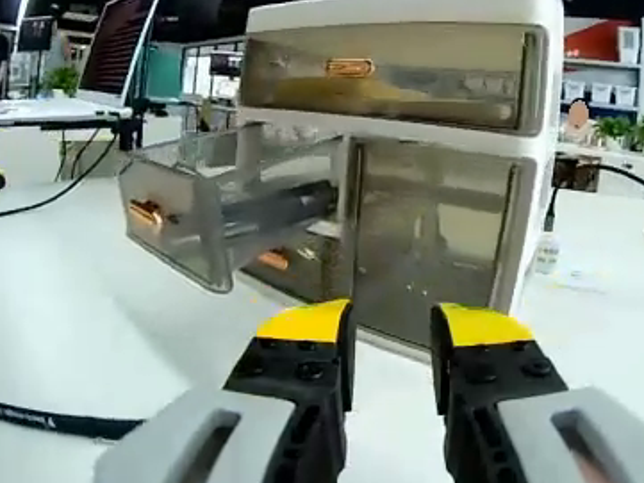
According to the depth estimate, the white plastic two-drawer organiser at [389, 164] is 21.2 centimeters from the camera.
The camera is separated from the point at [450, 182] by 19.2 centimeters.
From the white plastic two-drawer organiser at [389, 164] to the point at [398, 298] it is 8.3 centimeters.
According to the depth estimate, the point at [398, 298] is 23.0 centimeters from the camera.
